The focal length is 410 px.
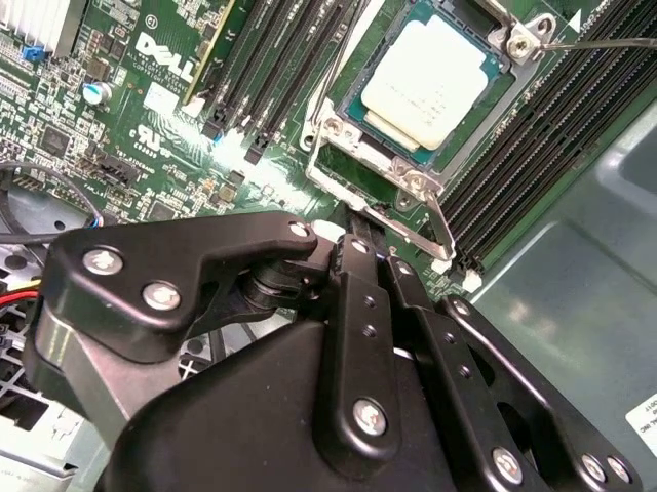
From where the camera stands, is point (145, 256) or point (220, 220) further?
point (220, 220)

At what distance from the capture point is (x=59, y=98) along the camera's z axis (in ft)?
0.601

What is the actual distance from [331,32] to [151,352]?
150 millimetres

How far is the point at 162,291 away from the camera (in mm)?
69

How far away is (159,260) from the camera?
0.075 m

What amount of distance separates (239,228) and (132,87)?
12.4 centimetres

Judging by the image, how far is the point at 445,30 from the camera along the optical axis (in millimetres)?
162

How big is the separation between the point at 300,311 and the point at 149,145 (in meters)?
0.128

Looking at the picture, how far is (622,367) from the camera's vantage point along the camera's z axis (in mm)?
136

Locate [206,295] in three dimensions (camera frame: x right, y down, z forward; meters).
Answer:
(-0.028, 0.012, 0.095)

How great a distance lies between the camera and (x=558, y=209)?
0.199 meters

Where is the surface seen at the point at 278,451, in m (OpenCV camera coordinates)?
(-0.007, 0.030, 0.058)

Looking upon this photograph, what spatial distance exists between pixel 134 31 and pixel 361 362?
0.172 metres

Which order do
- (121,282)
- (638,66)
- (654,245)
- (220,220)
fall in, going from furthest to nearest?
(638,66)
(654,245)
(220,220)
(121,282)

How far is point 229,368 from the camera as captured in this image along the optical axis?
0.067 m

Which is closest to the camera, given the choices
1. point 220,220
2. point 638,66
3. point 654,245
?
point 220,220

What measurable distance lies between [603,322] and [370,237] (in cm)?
9.4

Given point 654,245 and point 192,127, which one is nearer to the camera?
point 654,245

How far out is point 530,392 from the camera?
0.097 metres

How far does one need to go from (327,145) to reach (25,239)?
15.2cm

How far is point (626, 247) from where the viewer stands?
0.157m

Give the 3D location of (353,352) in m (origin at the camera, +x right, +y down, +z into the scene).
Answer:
(0.005, 0.020, 0.075)

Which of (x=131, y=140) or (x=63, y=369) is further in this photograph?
(x=131, y=140)
